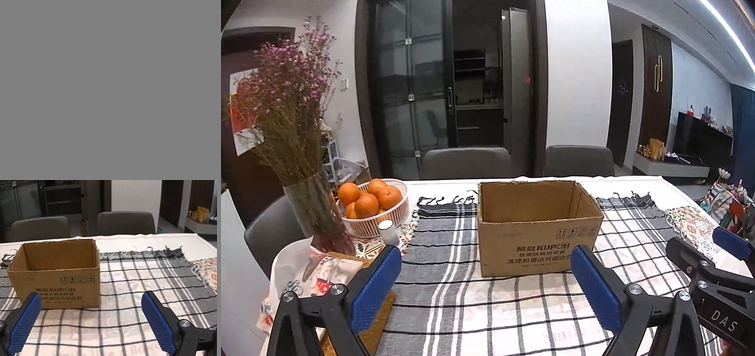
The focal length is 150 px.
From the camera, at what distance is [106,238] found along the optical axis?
79.1 cm

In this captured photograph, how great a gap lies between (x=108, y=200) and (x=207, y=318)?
1.422 meters

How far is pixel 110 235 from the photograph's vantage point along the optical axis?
0.856 metres

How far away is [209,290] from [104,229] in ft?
2.105

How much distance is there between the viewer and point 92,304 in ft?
1.333

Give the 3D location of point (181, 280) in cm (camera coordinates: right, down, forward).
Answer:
(28.0, 5.2, 52.3)

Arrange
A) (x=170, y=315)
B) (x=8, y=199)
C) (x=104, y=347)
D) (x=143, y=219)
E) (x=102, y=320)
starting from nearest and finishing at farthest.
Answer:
(x=170, y=315), (x=104, y=347), (x=102, y=320), (x=143, y=219), (x=8, y=199)

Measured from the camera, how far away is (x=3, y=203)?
132.6cm

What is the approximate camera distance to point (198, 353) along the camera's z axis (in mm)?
287

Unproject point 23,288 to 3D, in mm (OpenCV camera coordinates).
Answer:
(-218, 60, 339)

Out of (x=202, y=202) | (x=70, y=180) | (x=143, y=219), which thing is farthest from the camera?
(x=70, y=180)

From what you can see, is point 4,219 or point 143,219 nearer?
point 143,219

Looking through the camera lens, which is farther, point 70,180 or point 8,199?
point 70,180

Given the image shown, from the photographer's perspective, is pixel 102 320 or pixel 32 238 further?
pixel 32 238

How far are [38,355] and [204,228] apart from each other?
2.885m

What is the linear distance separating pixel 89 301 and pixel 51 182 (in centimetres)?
365.4

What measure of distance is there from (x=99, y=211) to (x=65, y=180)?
2171mm

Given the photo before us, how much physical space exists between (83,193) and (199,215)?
209.3cm

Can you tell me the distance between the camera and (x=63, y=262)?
475 millimetres

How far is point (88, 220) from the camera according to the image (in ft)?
5.905

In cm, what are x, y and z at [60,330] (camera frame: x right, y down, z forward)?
(-11.9, 16.7, 35.1)

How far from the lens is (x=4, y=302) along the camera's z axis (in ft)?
1.294

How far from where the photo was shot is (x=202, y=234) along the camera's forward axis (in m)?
2.324
